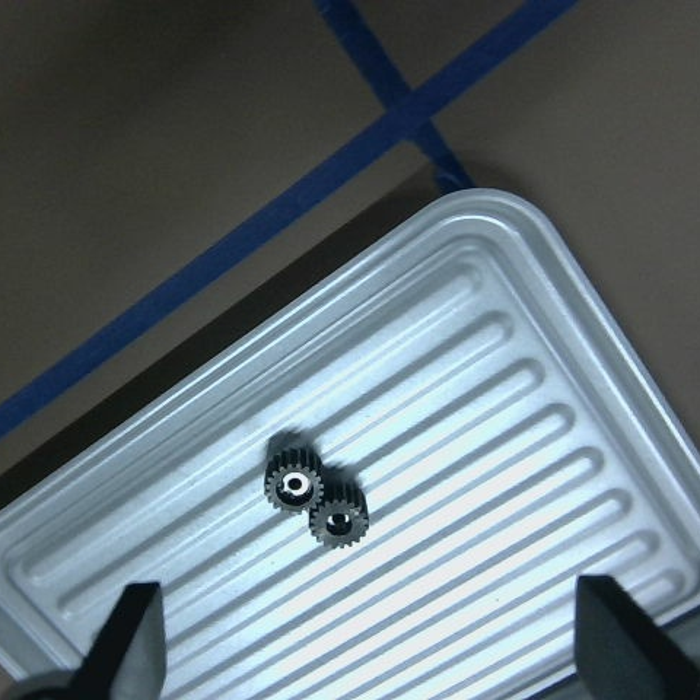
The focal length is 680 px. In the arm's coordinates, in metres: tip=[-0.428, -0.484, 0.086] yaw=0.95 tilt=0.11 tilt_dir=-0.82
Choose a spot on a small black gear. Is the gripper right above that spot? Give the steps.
Small black gear: pixel (293, 487)
Where the gripper would land: (352, 455)
Gap right in the picture ≈ -0.021 m
Gap up in the picture ≈ -0.009 m
Picture right, in the arm's axes = (cos(yaw), sin(yaw)) = (cos(0.95), sin(0.95)) = (0.582, 0.813)
Picture up, in the arm's axes = (-sin(yaw), cos(yaw)) = (-0.813, 0.582)
Move = gap right × picture right + gap up × picture up = -0.021 × (0.582, 0.813) + (-0.009) × (-0.813, 0.582) = (-0.005, -0.022) m
Goal = tip + move = (-0.428, -0.484) + (-0.005, -0.022) = (-0.433, -0.506) m
Length of the move = √((-0.005)² + (-0.022)²) = 0.023 m
Lined up (within 0.02 m)? 0.023 ≥ 0.02, so no
